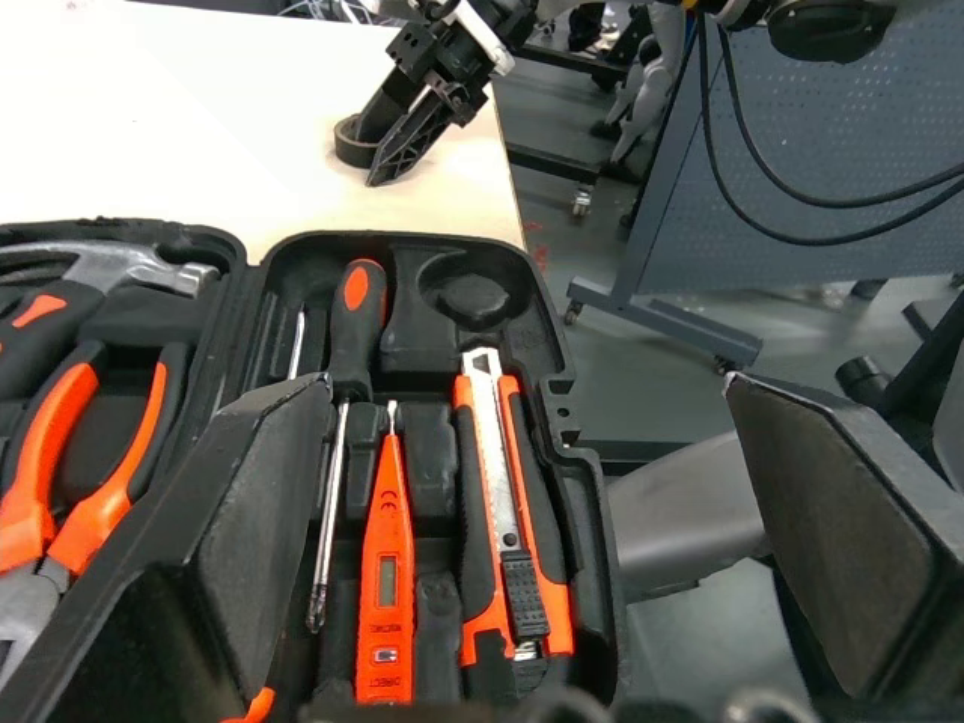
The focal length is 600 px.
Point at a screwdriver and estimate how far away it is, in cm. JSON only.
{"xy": [386, 618], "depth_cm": 19.0}
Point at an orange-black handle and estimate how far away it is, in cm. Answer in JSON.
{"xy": [356, 324], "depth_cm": 27.4}
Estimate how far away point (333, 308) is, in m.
0.285
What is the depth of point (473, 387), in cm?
27.0
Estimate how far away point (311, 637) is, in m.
0.193
